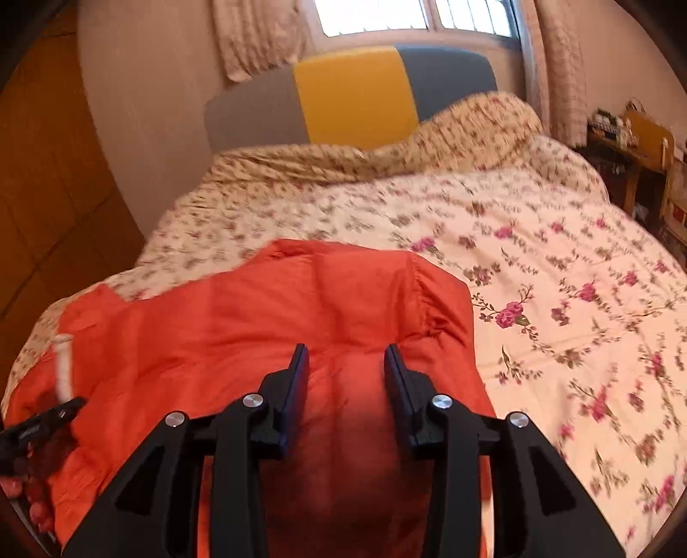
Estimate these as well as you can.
how far away is point (290, 146) from the camera in this shot
Measure in mm.
=> about 773 mm
Who is nearer to the camera, point (287, 292) or point (450, 159)?
=> point (287, 292)
please estimate depth for point (265, 319)
Measure in mm.
=> about 150 mm
Which is the more faraway one, point (200, 430) or point (192, 341)?
=> point (192, 341)
